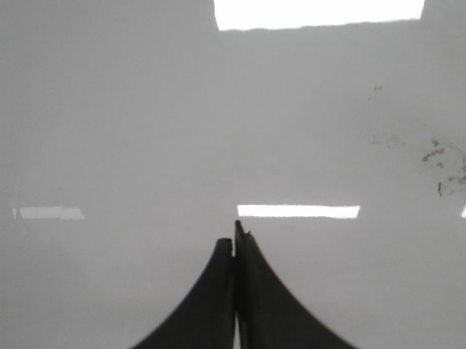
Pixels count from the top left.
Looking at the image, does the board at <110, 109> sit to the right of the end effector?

No.

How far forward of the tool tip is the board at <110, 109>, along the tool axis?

31.7 cm.

